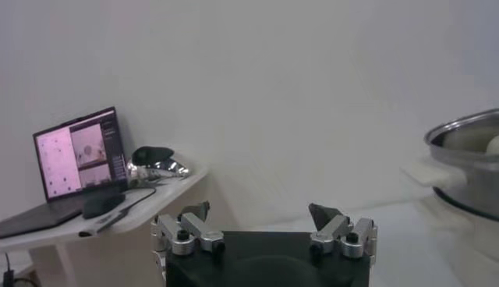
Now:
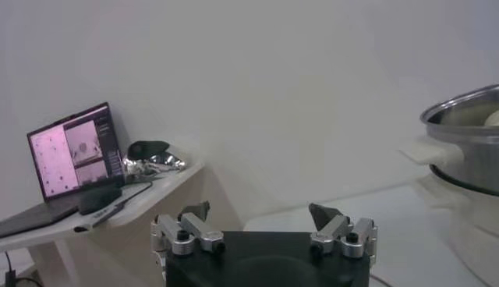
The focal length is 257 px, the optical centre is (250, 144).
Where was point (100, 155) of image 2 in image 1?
[104, 158]
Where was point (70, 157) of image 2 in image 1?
[75, 159]
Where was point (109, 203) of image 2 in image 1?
[113, 208]
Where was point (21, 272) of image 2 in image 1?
[19, 272]
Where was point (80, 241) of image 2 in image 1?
[80, 243]
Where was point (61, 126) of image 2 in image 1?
[67, 128]
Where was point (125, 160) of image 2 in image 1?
[130, 164]
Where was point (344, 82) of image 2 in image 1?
[349, 97]
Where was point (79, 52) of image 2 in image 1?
[89, 57]
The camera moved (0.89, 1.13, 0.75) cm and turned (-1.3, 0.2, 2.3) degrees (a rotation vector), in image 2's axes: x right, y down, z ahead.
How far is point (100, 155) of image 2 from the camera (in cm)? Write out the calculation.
In image 1: (104, 158)
Lens distortion: small
Corrected for the turn = (104, 158) rotated by (1.3, -0.2, -2.3) degrees = (104, 158)
Shift in x = 104 − 100 = 4 px, too small to triangulate
Estimated depth ≈ 82.7 cm
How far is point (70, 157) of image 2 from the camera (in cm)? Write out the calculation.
In image 1: (75, 159)
Lens distortion: small
Corrected for the turn = (75, 159) rotated by (1.3, -0.2, -2.3) degrees = (75, 160)
Shift in x = 75 − 70 = 5 px, too small to triangulate
Estimated depth ≈ 86.3 cm
